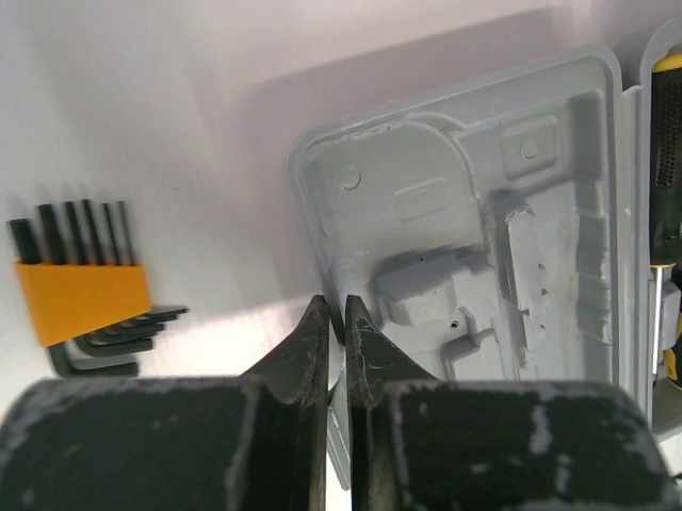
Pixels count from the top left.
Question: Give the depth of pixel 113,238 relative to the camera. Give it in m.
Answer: The camera is 0.135 m from pixel 113,238.

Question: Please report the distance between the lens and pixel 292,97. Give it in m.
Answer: It's 0.137 m away.

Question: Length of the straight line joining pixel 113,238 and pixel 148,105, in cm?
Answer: Estimated: 4.4 cm.

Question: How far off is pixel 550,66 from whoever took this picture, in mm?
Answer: About 149 mm from the camera.

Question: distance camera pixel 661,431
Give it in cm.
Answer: That's 21.7 cm.

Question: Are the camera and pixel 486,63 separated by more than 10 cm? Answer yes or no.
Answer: yes

